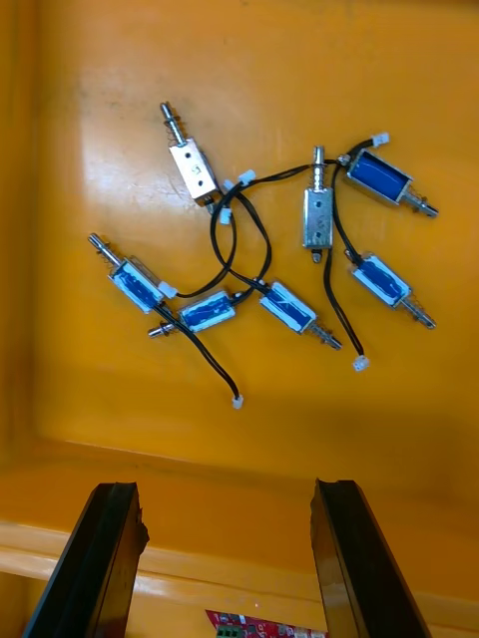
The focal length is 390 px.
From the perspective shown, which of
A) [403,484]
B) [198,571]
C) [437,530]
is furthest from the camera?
[403,484]

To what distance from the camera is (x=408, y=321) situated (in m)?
0.22

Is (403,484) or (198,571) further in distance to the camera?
(403,484)

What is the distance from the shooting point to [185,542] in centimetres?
18.9

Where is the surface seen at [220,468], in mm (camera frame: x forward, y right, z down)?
(244, -6, 99)

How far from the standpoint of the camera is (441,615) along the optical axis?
6.99 inches

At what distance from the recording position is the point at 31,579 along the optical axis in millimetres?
274

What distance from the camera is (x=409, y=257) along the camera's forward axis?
0.693 feet

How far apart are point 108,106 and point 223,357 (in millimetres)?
153

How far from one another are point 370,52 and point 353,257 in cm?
10.3

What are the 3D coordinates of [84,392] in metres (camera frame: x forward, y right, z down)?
(0.244, -0.091, 0.052)

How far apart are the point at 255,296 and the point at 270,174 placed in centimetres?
6.7

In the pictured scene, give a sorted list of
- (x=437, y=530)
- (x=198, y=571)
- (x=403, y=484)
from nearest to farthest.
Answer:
1. (x=198, y=571)
2. (x=437, y=530)
3. (x=403, y=484)

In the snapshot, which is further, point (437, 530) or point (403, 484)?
point (403, 484)

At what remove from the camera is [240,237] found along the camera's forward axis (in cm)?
21.7

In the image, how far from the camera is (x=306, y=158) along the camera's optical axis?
8.12 inches

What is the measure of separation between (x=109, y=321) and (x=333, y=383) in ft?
0.45

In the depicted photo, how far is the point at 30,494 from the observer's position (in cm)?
20.6

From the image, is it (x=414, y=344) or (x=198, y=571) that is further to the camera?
(x=414, y=344)

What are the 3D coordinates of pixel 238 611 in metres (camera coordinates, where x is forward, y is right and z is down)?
(0.188, 0.004, 0.147)

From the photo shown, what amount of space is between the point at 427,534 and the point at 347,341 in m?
0.11

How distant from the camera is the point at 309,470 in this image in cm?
24.0

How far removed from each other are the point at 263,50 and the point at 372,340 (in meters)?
0.17
